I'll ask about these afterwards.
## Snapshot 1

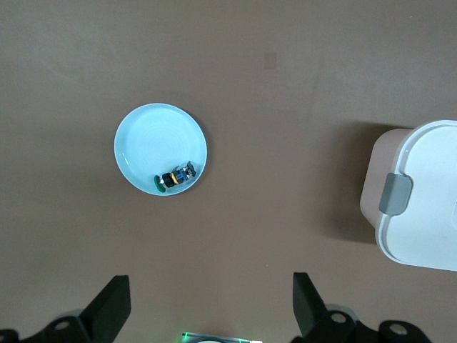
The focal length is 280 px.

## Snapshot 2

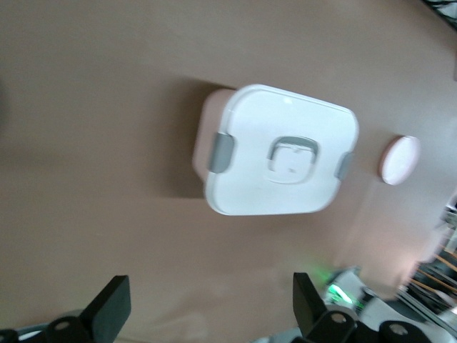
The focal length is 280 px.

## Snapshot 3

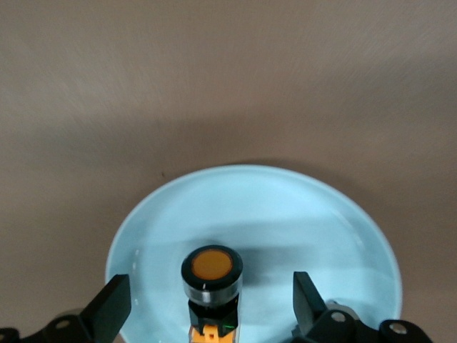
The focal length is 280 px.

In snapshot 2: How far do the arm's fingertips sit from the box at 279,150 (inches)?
14.9 inches from the fingertips.

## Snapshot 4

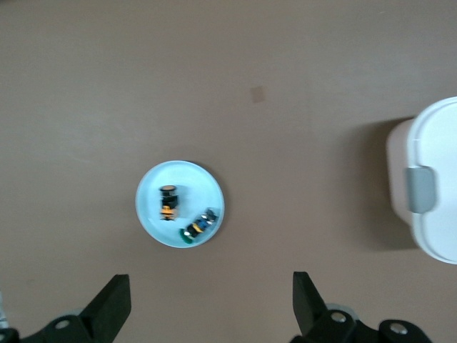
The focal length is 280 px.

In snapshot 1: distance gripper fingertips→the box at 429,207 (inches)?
About 16.3 inches from the box at 429,207.

